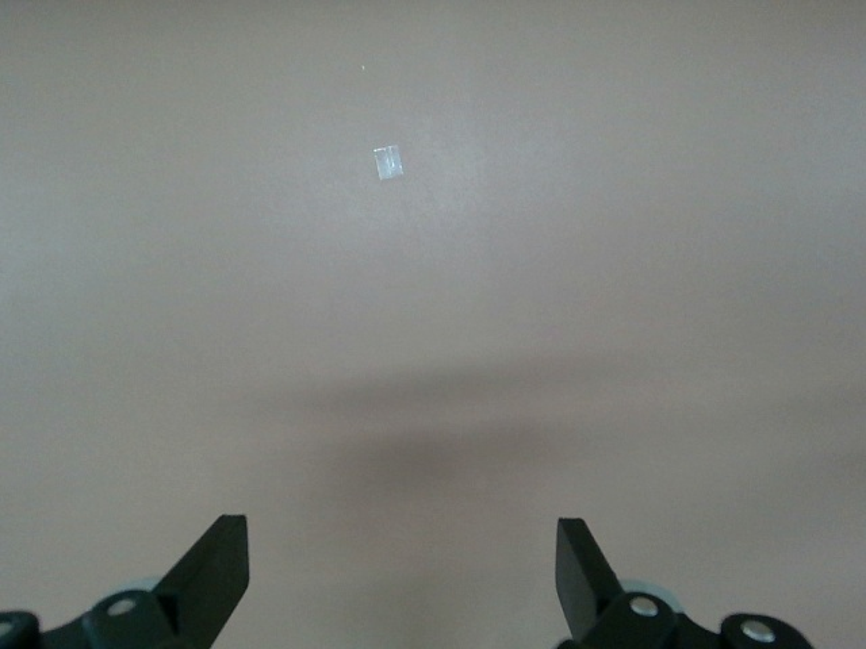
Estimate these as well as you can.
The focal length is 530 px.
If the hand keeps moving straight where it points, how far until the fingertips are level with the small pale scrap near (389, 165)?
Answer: 37.0 cm.
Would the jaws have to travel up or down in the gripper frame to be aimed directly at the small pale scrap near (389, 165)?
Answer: Up.
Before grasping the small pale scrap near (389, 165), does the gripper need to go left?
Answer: Yes.
